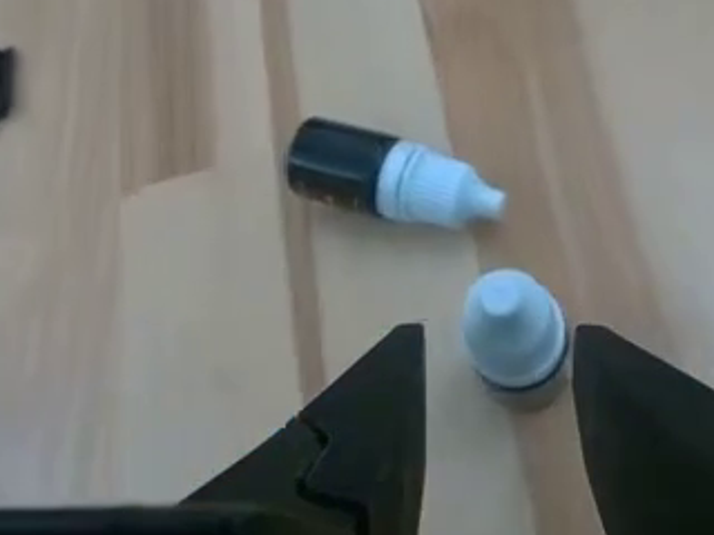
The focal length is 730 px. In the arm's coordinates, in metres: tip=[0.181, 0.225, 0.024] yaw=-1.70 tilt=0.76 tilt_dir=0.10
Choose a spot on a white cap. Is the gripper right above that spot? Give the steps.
White cap: at (514, 326)
Where the gripper would land: (504, 359)
Error right in the picture ≈ 0.003 m
Error up in the picture ≈ 0.003 m
Picture right, in the arm's axes = (cos(yaw), sin(yaw)) = (cos(-1.70), sin(-1.70)) = (-0.129, -0.992)
Picture up, in the arm's axes = (-sin(yaw), cos(yaw)) = (0.992, -0.129)
Move = error right × picture right + error up × picture up = 0.003 × (-0.129, -0.992) + 0.003 × (0.992, -0.129) = (0.003, -0.003) m
Goal = tip + move = (0.181, 0.225) + (0.003, -0.003) = (0.184, 0.222) m
Distance to move = √(0.003² + (-0.003)²) = 0.004 m
Lined up (within 0.02 m)? 0.004 < 0.02, so yes
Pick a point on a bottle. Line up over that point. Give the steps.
Bottle: at (362, 170)
Where the gripper would land: (504, 359)
Error right in the picture ≈ -0.031 m
Error up in the picture ≈ 0.046 m
Picture right, in the arm's axes = (cos(yaw), sin(yaw)) = (cos(-1.70), sin(-1.70)) = (-0.129, -0.992)
Picture up, in the arm's axes = (-sin(yaw), cos(yaw)) = (0.992, -0.129)
Move = error right × picture right + error up × picture up = -0.031 × (-0.129, -0.992) + 0.046 × (0.992, -0.129) = (0.050, 0.025) m
Goal = tip + move = (0.181, 0.225) + (0.050, 0.025) = (0.231, 0.250) m
Distance to move = √(0.050² + 0.025²) = 0.056 m
Lined up before moving (within 0.02 m)? 0.056 ≥ 0.02, so no
